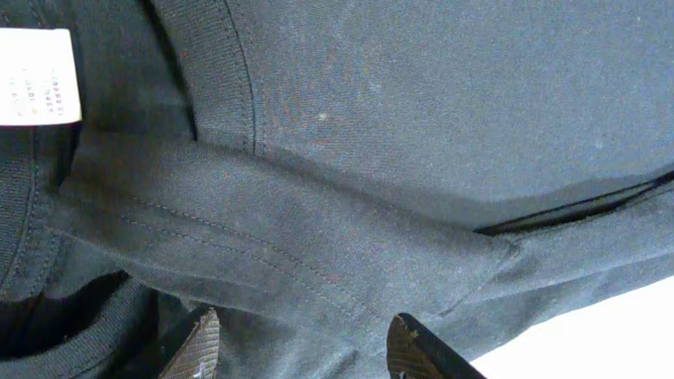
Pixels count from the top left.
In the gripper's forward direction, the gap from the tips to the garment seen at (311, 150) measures 0.066 meters.
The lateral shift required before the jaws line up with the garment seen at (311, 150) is 0.003 meters right.
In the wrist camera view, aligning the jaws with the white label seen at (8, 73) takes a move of 0.085 meters left and 0.056 meters up.
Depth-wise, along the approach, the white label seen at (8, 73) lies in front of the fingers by 0.040 meters.
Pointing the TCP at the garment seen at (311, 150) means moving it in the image up.
